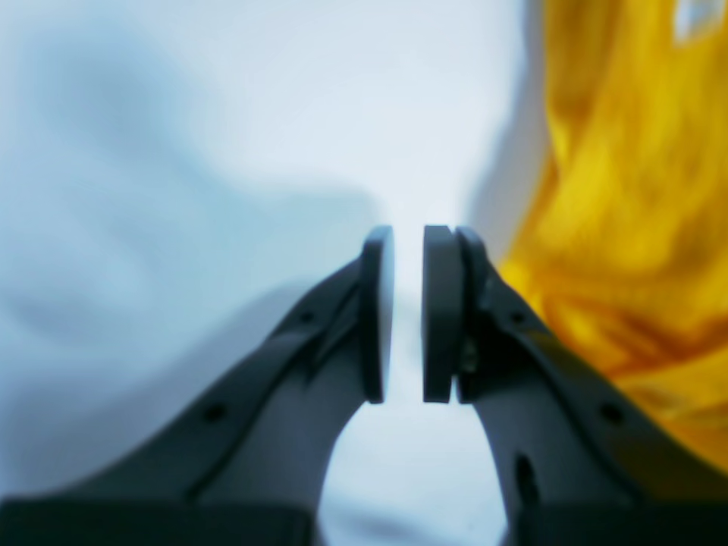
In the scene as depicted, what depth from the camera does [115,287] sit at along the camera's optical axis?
173 mm

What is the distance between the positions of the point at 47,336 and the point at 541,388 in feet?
0.640

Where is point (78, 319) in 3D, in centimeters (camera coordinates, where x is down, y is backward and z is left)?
(1.9, -17.9, 11.2)

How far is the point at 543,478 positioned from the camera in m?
0.065

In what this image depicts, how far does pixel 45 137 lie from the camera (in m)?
0.175

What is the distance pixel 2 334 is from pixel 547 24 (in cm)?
23.9

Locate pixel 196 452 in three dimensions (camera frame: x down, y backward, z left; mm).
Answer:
(24, -57, 22)

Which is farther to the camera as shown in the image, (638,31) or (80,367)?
(80,367)

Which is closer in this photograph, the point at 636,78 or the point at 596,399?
the point at 596,399

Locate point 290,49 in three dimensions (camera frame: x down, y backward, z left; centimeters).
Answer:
(-7.7, -14.8, 2.5)

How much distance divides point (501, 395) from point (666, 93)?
0.117 metres

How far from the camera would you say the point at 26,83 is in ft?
0.575

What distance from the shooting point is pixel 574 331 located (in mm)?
137

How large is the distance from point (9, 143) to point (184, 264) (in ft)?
0.286

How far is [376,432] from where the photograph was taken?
5.93 inches

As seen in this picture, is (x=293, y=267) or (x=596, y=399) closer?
(x=596, y=399)

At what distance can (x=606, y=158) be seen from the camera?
0.128 meters

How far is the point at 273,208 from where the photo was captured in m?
0.154

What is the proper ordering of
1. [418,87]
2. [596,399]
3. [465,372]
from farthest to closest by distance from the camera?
[418,87] → [465,372] → [596,399]

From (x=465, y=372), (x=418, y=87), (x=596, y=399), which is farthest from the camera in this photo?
(x=418, y=87)

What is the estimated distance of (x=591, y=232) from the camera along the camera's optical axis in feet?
0.435

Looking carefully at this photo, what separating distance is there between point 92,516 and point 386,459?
12.2 centimetres

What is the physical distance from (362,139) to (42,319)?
14.9 cm
